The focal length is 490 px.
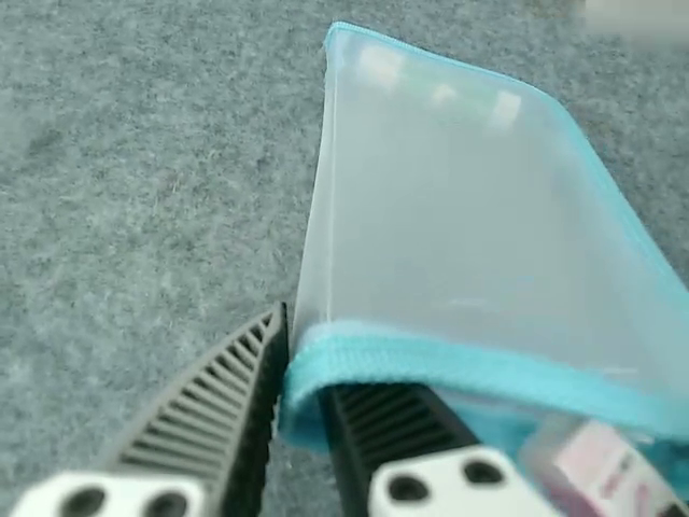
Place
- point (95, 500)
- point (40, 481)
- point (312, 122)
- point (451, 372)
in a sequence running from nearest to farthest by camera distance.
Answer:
1. point (95, 500)
2. point (451, 372)
3. point (40, 481)
4. point (312, 122)

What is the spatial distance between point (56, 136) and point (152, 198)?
0.146 feet

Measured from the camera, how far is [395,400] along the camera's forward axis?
9.5cm

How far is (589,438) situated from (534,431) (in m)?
0.01

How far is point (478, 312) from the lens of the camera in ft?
0.59

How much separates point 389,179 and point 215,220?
7.2 cm

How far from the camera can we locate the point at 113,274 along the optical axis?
17.2 centimetres

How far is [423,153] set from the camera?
214 millimetres

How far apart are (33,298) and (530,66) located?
0.25 metres

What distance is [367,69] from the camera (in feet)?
0.76

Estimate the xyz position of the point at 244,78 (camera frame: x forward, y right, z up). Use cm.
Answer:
(21.7, -4.1, 7.9)

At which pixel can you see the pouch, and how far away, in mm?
(462, 237), 194 mm

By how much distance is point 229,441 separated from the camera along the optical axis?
85 millimetres

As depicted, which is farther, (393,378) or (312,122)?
(312,122)

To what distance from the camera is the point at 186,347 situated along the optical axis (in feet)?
0.55

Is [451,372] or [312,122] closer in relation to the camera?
[451,372]

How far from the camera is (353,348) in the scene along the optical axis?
0.10 meters

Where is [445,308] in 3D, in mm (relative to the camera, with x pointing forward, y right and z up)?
(178, 40, -19)
